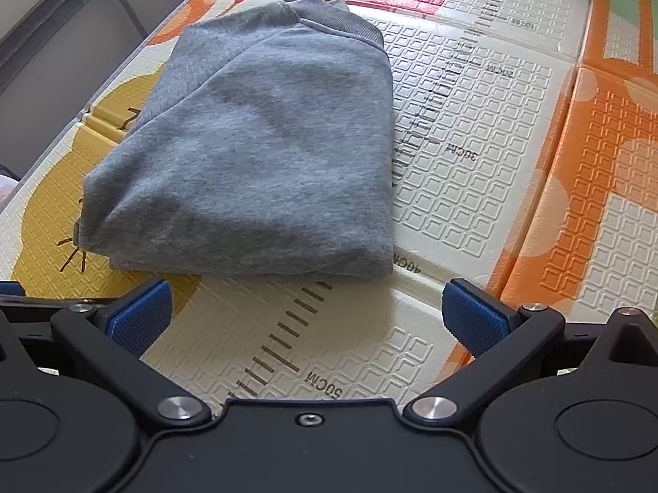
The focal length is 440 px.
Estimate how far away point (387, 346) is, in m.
0.321
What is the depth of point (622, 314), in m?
0.081
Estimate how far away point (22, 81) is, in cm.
117.4
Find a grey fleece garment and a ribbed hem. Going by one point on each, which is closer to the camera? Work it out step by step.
Grey fleece garment: at (252, 164), depth ≈ 35.3 cm
Ribbed hem: at (327, 17), depth ≈ 44.3 cm
Comparison: 35.3 < 44.3
Closer: grey fleece garment
